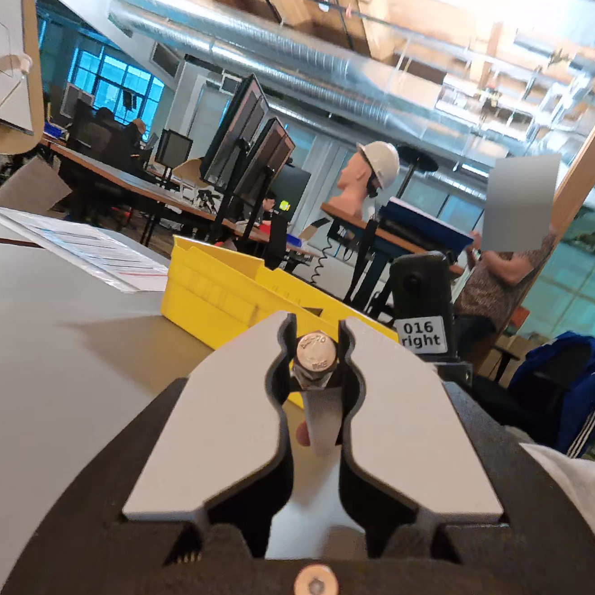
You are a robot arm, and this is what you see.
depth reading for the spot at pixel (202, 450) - 7.3 centimeters
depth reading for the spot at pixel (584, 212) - 452.4 centimeters
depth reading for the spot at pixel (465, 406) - 8.1 centimeters
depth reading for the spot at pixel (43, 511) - 17.4 centimeters
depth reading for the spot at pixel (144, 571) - 5.2 centimeters
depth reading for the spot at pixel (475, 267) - 212.3 centimeters
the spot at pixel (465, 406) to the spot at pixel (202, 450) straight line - 6.0 centimeters
